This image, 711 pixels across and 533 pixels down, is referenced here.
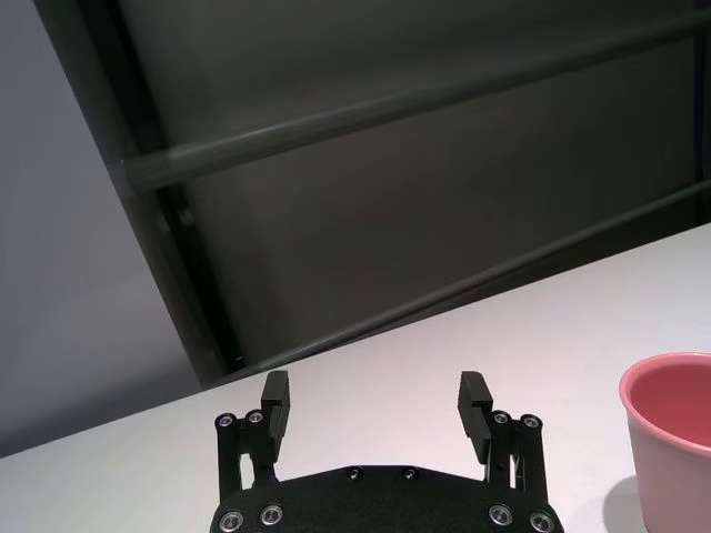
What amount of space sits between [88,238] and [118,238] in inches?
1.09

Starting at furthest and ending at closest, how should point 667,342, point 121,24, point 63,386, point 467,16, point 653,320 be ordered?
point 467,16, point 121,24, point 63,386, point 653,320, point 667,342

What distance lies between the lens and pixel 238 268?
872mm

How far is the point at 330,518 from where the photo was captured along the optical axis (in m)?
0.099

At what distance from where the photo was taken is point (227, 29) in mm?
775

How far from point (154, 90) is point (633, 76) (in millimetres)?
1108

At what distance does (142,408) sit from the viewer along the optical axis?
0.500 meters

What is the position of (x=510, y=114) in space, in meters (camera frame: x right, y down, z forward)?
(0.363, -0.346, 0.991)

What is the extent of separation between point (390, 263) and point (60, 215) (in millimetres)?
664

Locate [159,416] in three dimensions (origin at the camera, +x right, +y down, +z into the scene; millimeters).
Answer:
(-192, 151, 431)

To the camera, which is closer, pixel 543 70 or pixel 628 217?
pixel 543 70

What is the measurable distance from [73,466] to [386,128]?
758mm

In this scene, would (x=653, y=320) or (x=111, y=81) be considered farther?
(x=111, y=81)

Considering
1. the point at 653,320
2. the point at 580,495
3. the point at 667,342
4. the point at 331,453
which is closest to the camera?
the point at 580,495

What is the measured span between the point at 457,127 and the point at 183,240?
62.1 centimetres

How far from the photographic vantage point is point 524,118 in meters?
1.006

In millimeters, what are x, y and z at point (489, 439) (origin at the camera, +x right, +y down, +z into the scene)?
(44, 56, 139)

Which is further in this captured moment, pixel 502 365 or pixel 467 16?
pixel 467 16

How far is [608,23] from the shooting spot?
1024 mm

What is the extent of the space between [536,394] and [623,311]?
14.7 centimetres

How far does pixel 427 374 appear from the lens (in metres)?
0.390

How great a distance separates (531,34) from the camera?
97.1 centimetres

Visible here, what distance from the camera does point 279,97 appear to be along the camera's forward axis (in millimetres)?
832
